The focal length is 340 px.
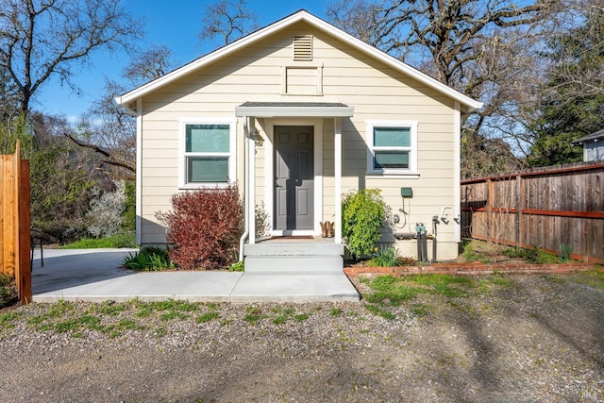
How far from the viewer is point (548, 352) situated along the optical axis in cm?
319

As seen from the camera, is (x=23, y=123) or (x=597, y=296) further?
(x=23, y=123)

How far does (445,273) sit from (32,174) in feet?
24.3

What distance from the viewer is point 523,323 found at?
3803 millimetres

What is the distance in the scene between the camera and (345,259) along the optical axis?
6.86 m

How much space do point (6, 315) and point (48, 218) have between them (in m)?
8.10

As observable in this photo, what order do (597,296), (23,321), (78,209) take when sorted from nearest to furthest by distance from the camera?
1. (23,321)
2. (597,296)
3. (78,209)

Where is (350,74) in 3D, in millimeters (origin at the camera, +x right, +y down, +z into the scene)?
(1013, -2655, 6996)

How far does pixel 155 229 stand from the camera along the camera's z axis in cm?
674

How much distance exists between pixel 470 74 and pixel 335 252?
12942 millimetres

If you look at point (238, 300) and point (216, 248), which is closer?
point (238, 300)

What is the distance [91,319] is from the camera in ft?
12.8

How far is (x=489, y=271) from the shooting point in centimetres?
573

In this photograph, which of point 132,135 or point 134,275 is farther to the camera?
point 132,135

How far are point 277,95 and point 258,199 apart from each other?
219 centimetres

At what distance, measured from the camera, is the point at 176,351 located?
320 cm

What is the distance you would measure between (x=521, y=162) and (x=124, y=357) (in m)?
17.4

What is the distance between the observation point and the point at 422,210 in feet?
23.1

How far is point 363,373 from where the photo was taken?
9.23 ft

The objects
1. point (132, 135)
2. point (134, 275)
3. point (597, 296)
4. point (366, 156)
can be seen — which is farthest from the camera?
point (132, 135)

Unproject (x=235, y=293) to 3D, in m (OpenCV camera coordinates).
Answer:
(-0.90, 1.25, 4.54)

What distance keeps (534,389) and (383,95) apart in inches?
226

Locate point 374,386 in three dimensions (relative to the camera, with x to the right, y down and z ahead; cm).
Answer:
(57, 145, 263)
